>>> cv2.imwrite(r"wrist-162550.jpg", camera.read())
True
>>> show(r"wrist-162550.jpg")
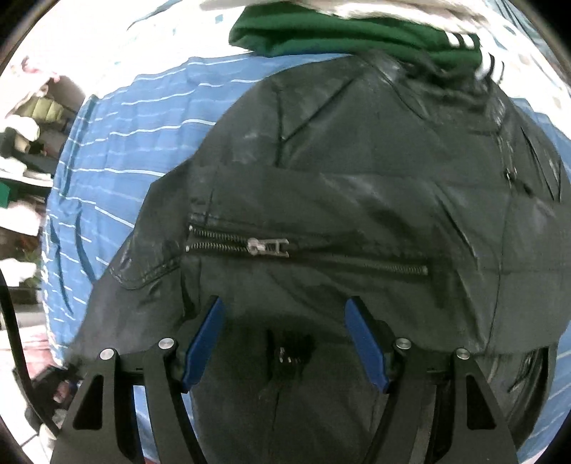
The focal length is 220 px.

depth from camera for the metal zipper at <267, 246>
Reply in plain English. Maybe 13.6 cm.
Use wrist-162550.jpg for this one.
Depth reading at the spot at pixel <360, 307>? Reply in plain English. About 9.5 cm.
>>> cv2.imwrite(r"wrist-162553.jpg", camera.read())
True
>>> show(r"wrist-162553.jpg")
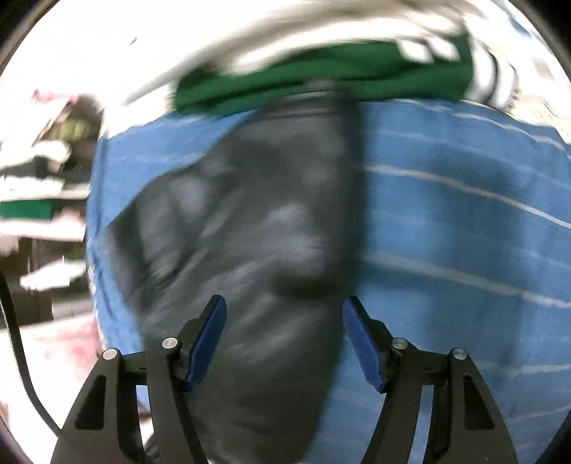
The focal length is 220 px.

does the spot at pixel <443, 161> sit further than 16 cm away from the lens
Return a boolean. False
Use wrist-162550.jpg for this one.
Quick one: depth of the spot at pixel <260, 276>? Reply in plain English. Depth: 13.7 cm.
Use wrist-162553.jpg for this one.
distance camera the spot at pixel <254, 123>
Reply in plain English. 15.3 cm from the camera.
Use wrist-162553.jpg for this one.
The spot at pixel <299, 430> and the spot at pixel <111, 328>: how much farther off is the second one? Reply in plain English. The spot at pixel <111, 328> sits 14.0 cm further back.
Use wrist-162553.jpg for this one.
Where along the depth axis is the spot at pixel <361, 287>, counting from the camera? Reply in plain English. Depth: 13.5 cm.
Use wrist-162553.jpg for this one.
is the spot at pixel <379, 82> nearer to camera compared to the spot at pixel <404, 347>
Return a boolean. False
